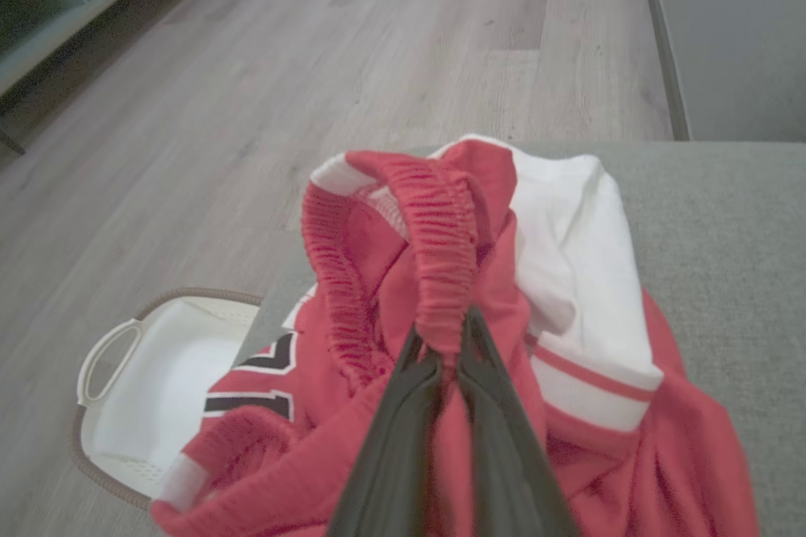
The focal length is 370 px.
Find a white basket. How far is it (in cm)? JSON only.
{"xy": [135, 421], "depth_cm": 45.0}
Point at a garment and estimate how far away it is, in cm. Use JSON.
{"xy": [646, 459], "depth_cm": 9.5}
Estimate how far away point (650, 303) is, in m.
0.15
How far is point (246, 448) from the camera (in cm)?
12.3
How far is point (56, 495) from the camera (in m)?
0.53
